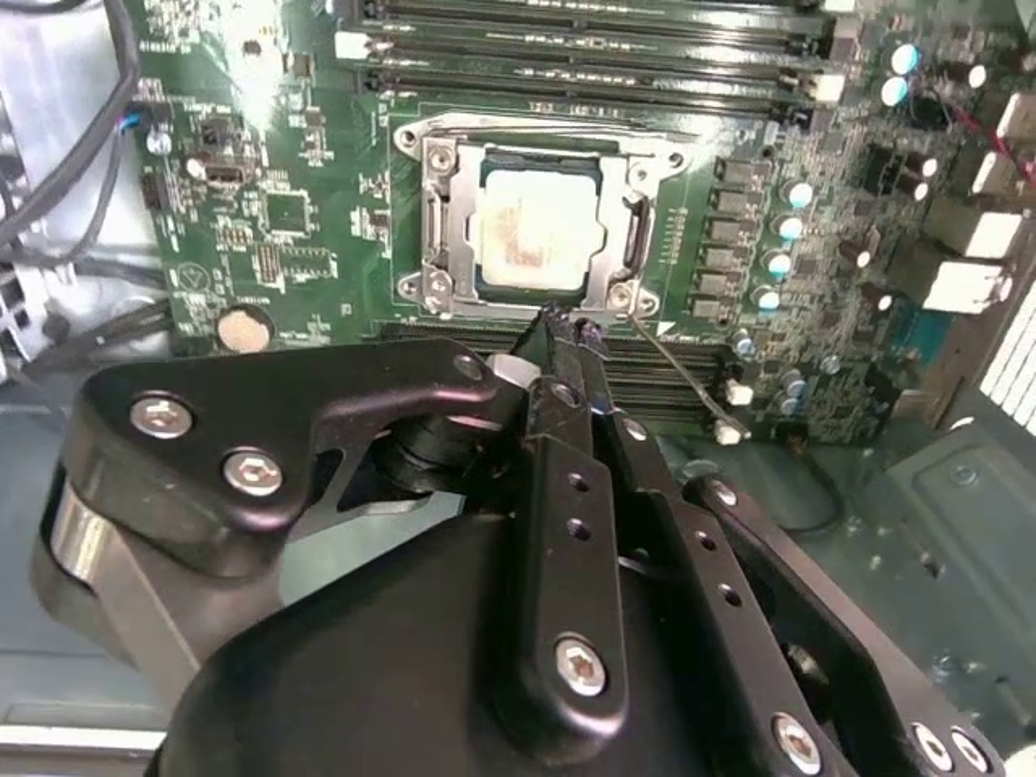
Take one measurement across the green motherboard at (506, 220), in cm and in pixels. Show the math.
Real size ≈ 30.2 cm
Edges: (154, 220), (1020, 220)
Size in the image = 1020 - 154 = 866 px
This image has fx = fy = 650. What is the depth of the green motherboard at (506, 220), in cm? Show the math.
Distance = focal length * real size / size in the image = 650 * 30.2 / 866 = 22.7 cm
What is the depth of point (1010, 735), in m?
0.162
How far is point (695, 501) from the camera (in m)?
0.114
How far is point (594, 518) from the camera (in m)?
0.086
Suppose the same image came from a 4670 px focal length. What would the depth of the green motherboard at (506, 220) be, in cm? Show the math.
Distance = focal length * real size / size in the image = 4670 * 30.2 / 866 = 162.9 cm
